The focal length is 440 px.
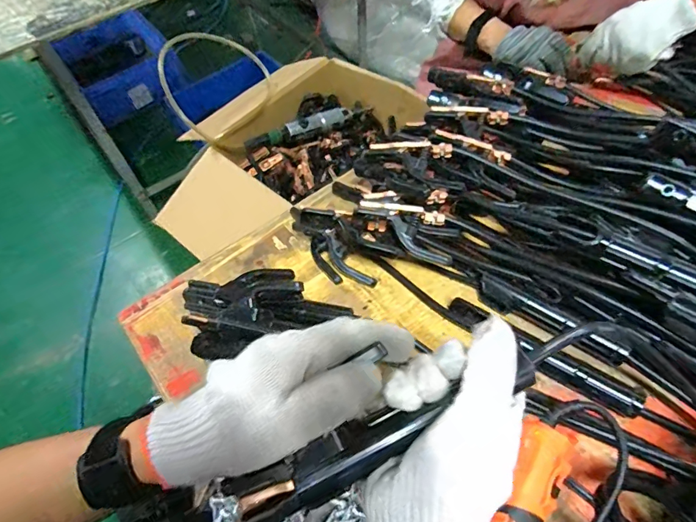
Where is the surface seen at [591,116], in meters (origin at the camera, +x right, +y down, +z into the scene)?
(0.306, -0.182, 0.558)

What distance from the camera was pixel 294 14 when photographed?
254.7cm

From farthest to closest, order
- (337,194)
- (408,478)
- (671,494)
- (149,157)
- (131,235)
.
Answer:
(149,157) → (131,235) → (337,194) → (671,494) → (408,478)

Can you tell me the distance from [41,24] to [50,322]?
3.159ft

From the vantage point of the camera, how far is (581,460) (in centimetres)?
41.2

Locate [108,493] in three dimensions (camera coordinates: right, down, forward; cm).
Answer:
(-14.5, 14.0, 26.3)

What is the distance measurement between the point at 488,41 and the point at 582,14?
0.165m

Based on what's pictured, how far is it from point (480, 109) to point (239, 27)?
2067 mm

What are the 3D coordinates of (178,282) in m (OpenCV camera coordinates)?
(-0.211, 0.026, 0.542)

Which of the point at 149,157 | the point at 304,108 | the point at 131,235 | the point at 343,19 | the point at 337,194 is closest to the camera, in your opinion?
the point at 337,194

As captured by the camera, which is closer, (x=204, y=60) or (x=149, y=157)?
(x=204, y=60)

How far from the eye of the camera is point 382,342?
0.273 m

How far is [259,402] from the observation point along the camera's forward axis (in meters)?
0.238

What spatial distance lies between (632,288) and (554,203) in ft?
0.429

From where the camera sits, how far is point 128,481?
0.262 metres

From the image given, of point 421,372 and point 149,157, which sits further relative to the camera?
point 149,157

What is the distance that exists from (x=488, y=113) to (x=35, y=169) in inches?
87.50

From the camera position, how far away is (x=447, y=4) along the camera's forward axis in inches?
30.15

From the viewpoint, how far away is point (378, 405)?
25.9 centimetres

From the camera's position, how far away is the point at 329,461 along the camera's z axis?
0.251 m

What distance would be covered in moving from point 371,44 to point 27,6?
1265 mm

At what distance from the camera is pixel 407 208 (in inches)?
19.37

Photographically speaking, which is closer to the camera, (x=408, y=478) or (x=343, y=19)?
(x=408, y=478)
